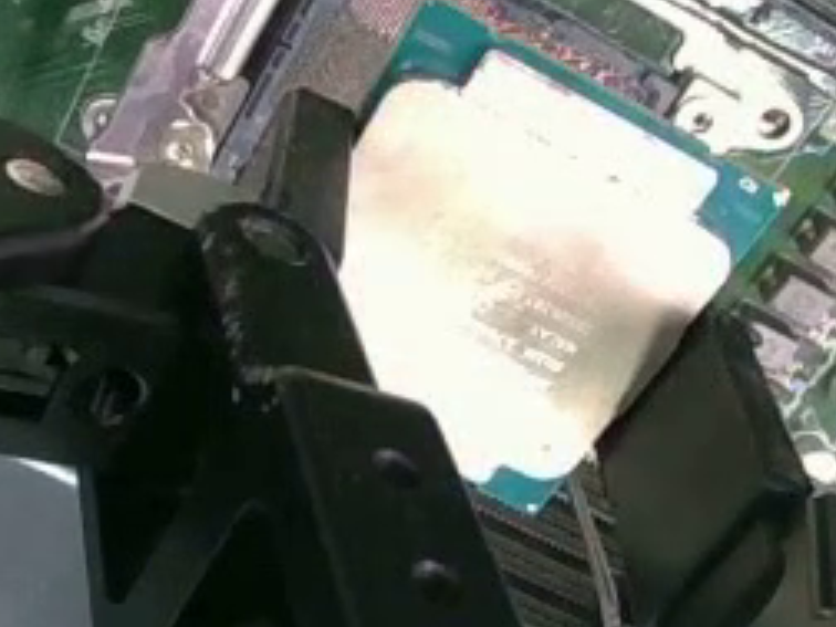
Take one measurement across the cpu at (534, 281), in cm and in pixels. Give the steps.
Physical size ≈ 4.2 cm
Edge pixels: (349, 164), (660, 361)
Apparent size = √((660 - 349)² + (361 - 164)²) = 368 px
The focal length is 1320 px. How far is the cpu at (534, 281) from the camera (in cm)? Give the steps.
Distance = focal length · physical size / apparent size = 1320 · 4.2 / 368 = 15.1 cm
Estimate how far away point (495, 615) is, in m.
0.078
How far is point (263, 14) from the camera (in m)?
0.203
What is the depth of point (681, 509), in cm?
13.6
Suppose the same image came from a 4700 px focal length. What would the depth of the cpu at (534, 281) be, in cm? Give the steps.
Distance = focal length · physical size / apparent size = 4700 · 4.2 / 368 = 53.6 cm
